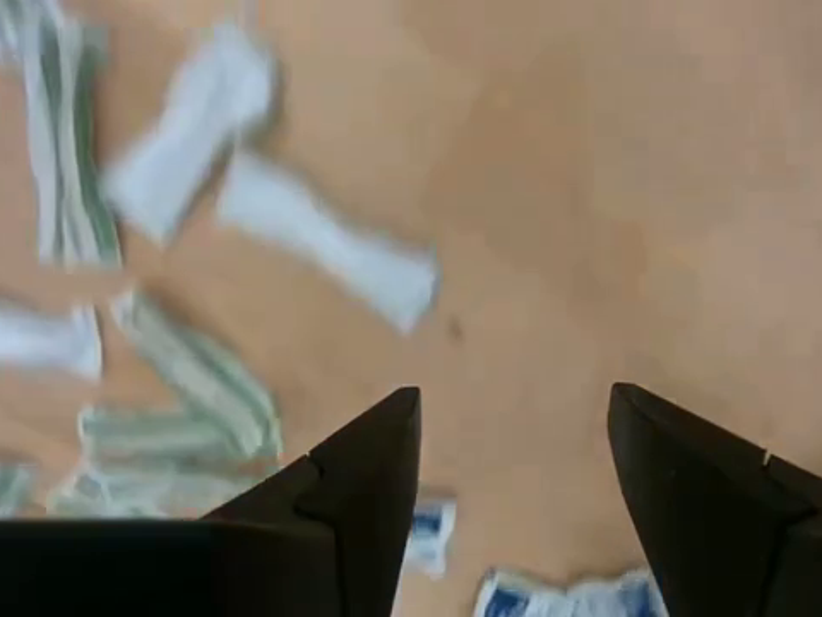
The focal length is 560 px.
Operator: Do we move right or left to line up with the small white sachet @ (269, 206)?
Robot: left
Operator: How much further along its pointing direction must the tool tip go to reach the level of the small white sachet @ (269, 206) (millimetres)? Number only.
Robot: 115
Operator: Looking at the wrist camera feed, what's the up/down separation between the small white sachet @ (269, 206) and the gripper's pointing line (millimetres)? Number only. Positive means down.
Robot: -20
